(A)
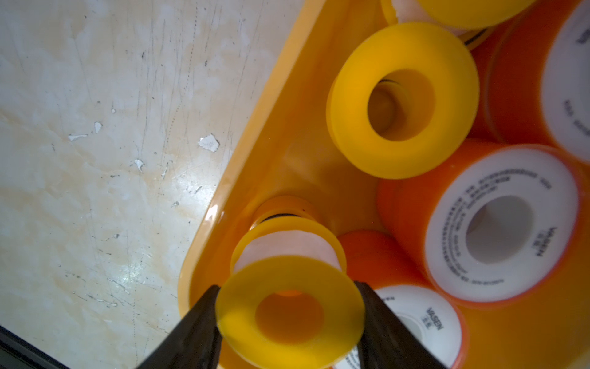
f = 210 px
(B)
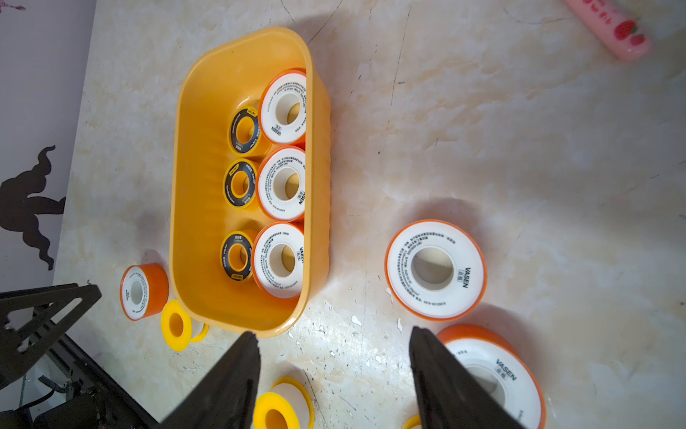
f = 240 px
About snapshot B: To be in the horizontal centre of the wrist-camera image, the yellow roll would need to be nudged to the right.
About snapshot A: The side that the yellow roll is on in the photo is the right.
